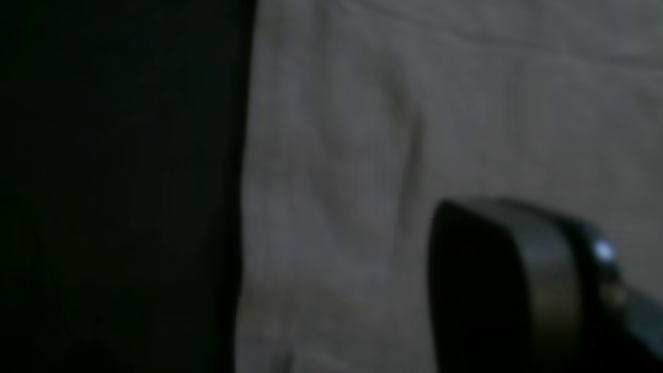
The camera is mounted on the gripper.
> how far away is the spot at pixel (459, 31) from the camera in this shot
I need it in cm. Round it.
27 cm.
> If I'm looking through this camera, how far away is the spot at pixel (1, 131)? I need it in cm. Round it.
21 cm.
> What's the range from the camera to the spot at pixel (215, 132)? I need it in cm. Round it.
23 cm.
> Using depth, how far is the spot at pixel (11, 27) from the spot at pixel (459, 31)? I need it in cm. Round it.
16 cm.
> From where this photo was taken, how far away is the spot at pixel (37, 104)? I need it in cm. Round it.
22 cm.
